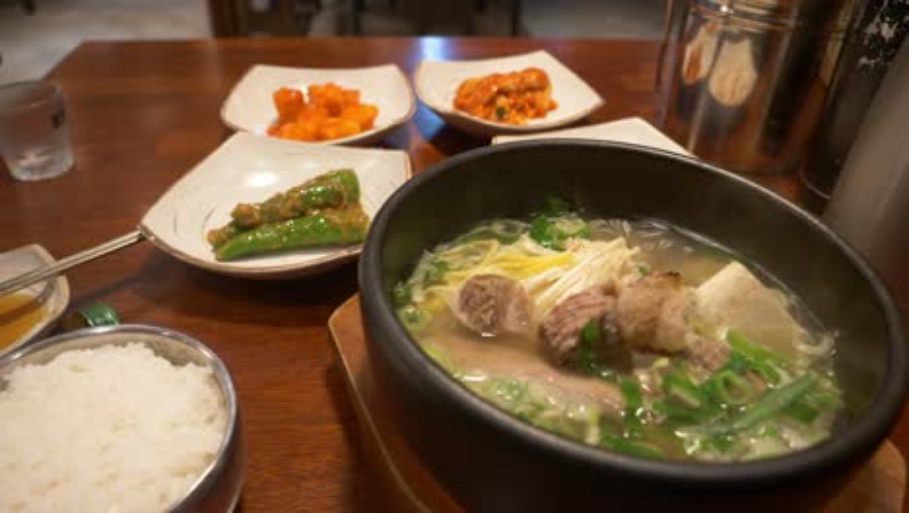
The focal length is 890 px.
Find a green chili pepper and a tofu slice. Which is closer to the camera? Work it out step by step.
Green chili pepper: at (300, 234), depth ≈ 38.8 cm
Tofu slice: at (746, 309), depth ≈ 32.5 cm
Comparison: 32.5 < 38.8
Closer to the camera: tofu slice
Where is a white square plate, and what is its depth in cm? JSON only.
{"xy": [257, 185], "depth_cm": 44.4}
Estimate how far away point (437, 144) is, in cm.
50.7
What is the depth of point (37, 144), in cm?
45.4
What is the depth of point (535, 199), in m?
0.359
